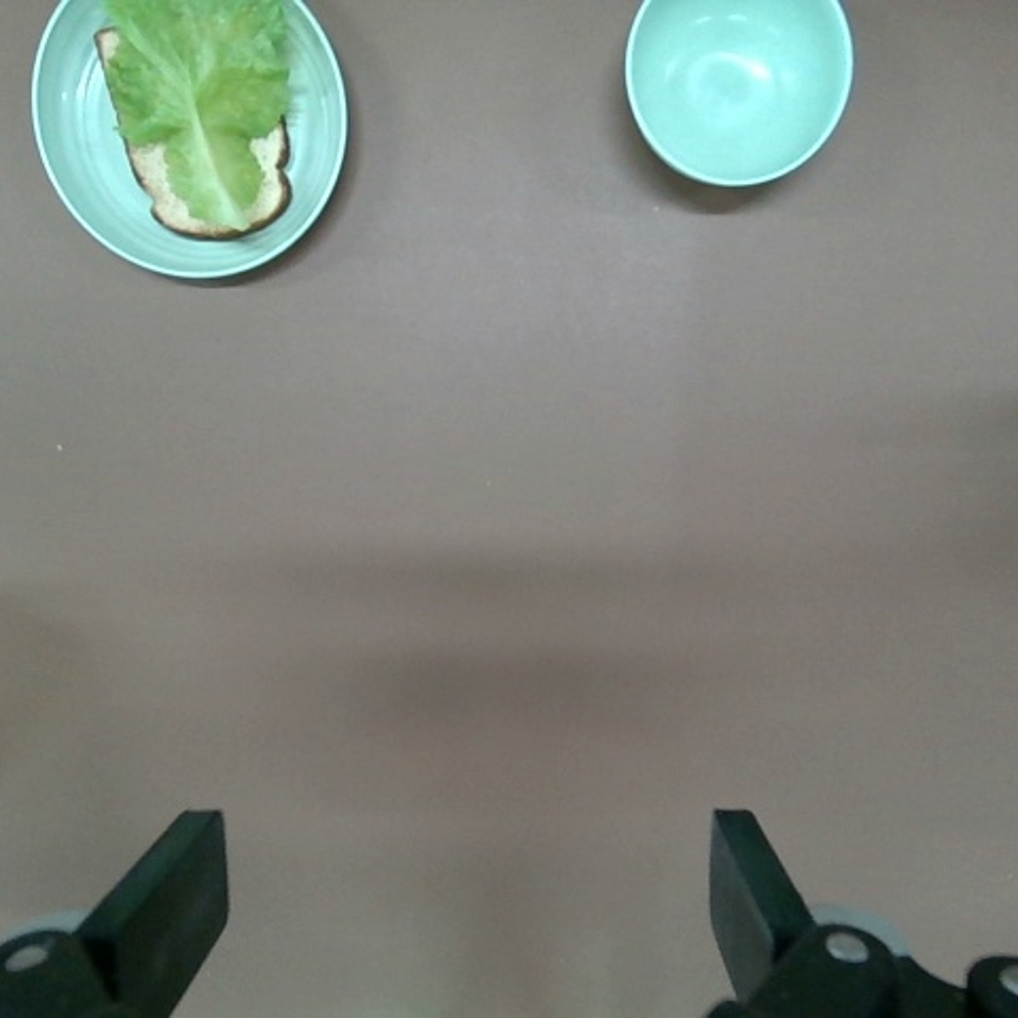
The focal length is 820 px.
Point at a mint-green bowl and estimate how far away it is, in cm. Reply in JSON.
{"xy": [739, 83], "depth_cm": 52.8}
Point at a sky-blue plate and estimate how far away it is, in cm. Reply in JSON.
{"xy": [79, 143], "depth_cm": 53.2}
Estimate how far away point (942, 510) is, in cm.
58.1
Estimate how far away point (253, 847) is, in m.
0.628
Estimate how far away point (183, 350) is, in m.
0.566
